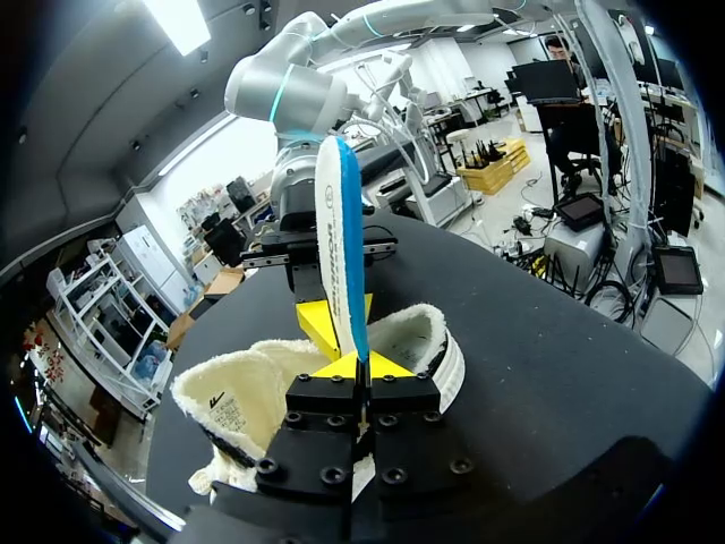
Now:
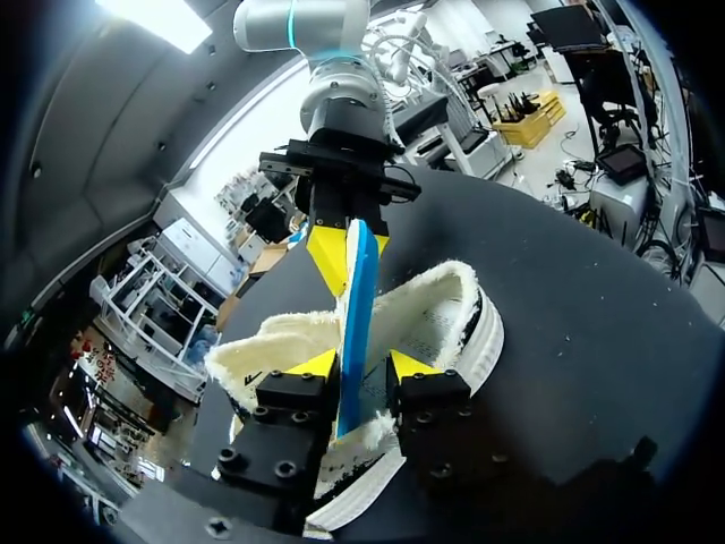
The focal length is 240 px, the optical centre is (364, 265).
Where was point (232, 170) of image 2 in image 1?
[198, 186]
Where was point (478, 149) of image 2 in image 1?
[440, 193]
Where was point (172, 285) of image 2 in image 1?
[126, 293]
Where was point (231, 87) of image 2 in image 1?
[213, 99]
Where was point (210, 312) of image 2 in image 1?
[160, 327]
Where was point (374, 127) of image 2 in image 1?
moved
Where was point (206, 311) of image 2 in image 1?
[157, 326]
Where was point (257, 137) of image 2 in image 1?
[227, 157]
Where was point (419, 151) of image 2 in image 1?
[382, 190]
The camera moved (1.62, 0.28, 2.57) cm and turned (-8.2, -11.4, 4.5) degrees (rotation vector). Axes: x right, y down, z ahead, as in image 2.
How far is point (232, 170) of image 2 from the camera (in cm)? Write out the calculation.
In image 1: (198, 186)
Lens distortion: too large to triangulate
Estimated depth ≈ 404.0 cm
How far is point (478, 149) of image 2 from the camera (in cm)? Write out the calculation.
In image 1: (440, 193)
Lens distortion: too large to triangulate
Estimated depth ≈ 137.5 cm
